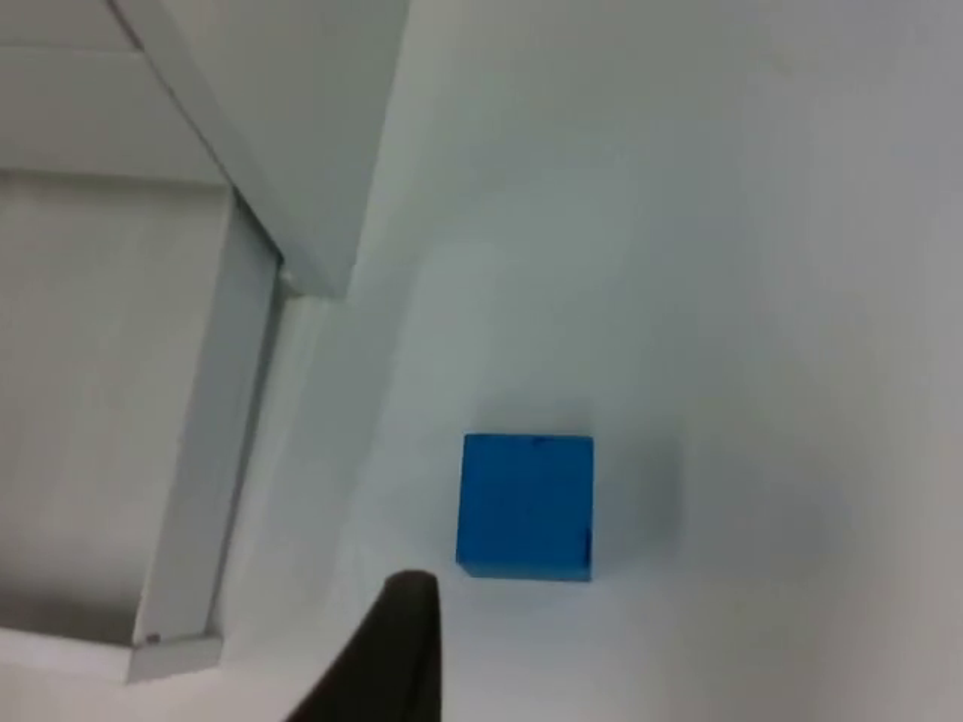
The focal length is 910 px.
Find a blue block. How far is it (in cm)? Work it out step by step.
Location: (527, 504)
Edge pixels: (523, 578), (527, 435)
Apparent span = √((527 − 523)² + (578 − 435)²) = 143 px
Physical span ≈ 5.5 cm
Depth = focal length × physical span / apparent span = 910 × 5.5 / 143 = 35.0 cm
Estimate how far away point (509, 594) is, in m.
0.378
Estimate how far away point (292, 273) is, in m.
0.418
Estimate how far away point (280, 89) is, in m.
0.343
